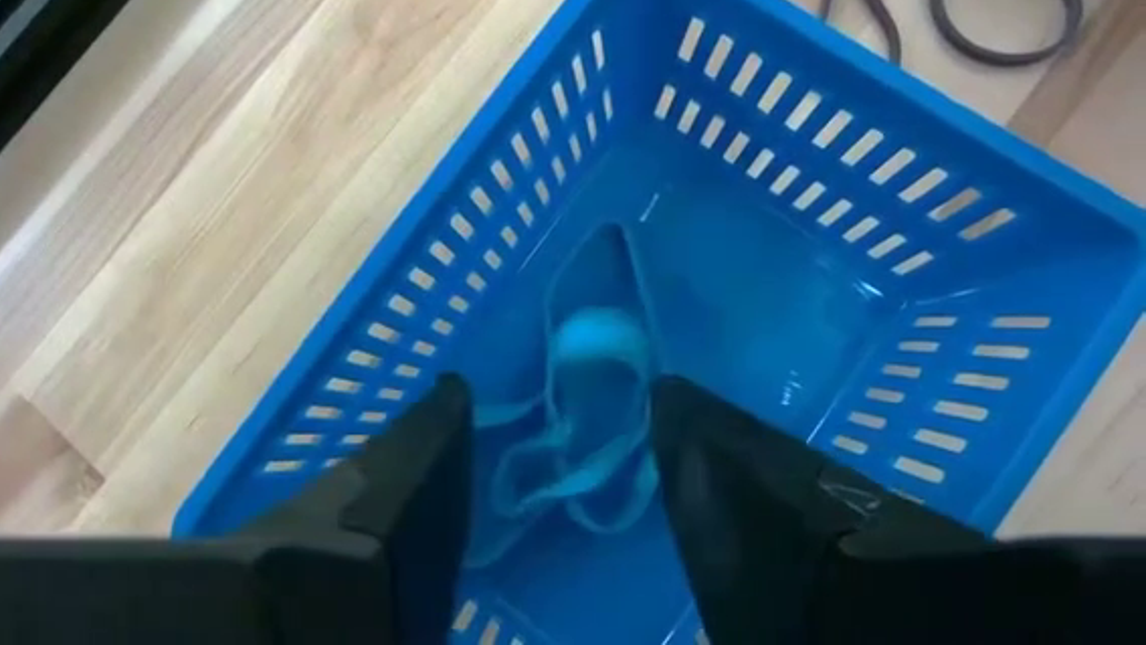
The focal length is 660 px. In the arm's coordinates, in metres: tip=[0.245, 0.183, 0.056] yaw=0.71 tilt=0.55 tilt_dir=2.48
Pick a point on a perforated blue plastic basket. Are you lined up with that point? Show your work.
Perforated blue plastic basket: pixel (896, 284)
Spot straight below the gripper: (574, 405)
Offset right in the picture ≈ 0.080 m
Offset up in the picture ≈ 0.029 m
Picture right, in the arm's axes = (cos(yaw), sin(yaw)) = (cos(0.71), sin(0.71)) = (0.758, 0.652)
Picture up, in the arm's axes = (-sin(yaw), cos(yaw)) = (-0.652, 0.758)
Move = offset right · picture right + offset up · picture up = 0.080 · (0.758, 0.652) + 0.029 · (-0.652, 0.758) = (0.042, 0.074) m
Goal = tip + move = (0.245, 0.183) + (0.042, 0.074) = (0.287, 0.257) m
Distance to move = √(0.042² + 0.074²) = 0.085 m
Lined up (within 0.02 m)? 0.085 ≥ 0.02, so no
